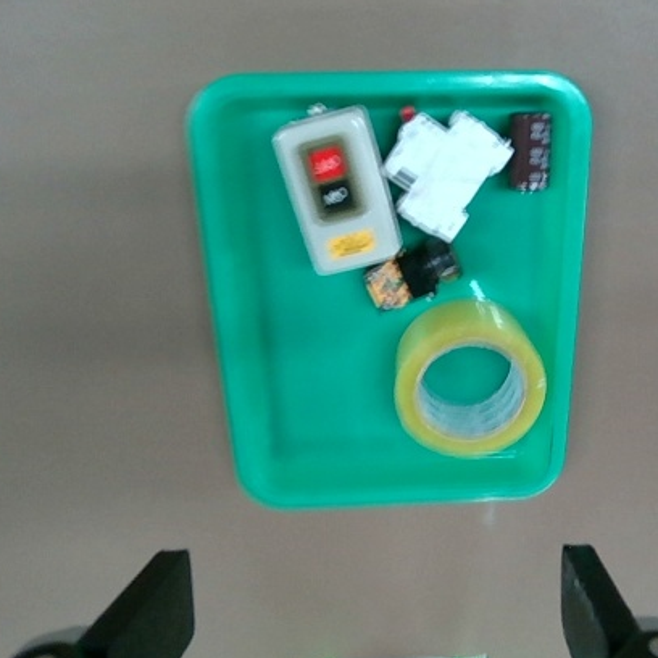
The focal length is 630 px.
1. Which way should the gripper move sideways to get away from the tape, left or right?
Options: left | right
left
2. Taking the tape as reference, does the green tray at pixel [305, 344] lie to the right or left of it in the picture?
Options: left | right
left
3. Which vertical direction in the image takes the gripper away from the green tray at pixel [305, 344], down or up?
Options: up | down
down
